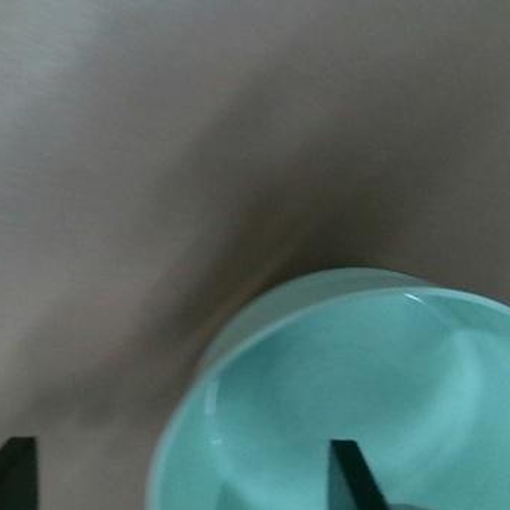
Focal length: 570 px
Input: Distance between end-effector fingertips and the bowl @ x=379, y=435, in inches?
Output: about 2.9 in
